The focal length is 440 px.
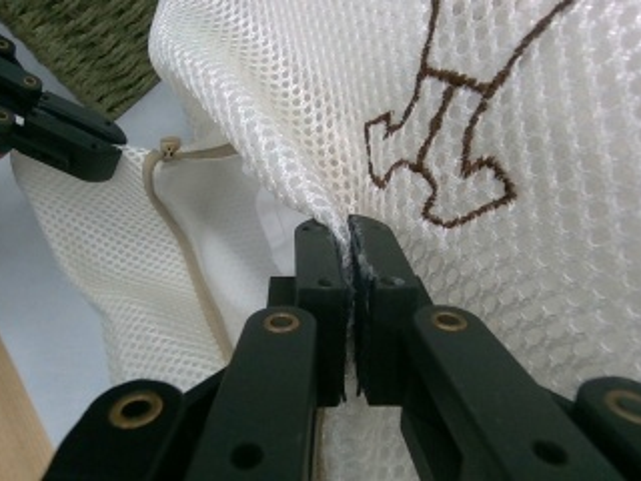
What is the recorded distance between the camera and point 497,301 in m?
0.10

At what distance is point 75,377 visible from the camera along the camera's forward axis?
235mm

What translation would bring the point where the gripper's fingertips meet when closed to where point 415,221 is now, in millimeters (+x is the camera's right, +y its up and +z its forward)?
(18, 11, 2)

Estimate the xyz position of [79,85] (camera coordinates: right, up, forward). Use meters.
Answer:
(-0.154, 0.099, 0.274)

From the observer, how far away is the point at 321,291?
0.260ft

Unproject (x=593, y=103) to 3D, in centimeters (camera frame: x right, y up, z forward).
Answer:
(4.9, 2.5, 7.8)

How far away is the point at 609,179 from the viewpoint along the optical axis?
78 mm

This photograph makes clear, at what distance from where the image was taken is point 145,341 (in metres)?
0.20

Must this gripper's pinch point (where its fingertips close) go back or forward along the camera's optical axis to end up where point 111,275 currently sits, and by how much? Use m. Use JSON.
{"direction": "forward", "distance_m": 0.114}

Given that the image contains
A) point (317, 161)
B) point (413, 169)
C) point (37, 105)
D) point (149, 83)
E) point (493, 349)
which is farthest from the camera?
point (149, 83)

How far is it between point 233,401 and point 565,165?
0.238ft

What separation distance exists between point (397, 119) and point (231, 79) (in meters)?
0.06

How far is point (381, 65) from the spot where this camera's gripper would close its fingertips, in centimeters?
5.5

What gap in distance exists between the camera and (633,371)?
0.08 meters

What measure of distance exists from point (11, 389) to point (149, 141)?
177mm

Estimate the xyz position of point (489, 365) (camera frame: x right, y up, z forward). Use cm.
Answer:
(2.4, -1.8, 6.2)

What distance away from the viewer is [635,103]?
75mm

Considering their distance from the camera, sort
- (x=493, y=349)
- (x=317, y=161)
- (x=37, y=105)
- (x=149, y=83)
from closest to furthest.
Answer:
(x=493, y=349) < (x=317, y=161) < (x=37, y=105) < (x=149, y=83)

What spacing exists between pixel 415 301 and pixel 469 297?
2.7 cm

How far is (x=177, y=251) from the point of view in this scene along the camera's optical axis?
229 millimetres

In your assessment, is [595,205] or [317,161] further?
[317,161]

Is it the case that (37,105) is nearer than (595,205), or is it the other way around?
(595,205)

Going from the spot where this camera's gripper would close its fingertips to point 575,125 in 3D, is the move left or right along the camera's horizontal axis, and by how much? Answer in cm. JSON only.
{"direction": "right", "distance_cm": 4.0}

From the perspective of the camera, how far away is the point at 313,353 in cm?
6.4

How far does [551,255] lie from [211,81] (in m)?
0.11

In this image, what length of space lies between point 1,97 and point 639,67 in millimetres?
237
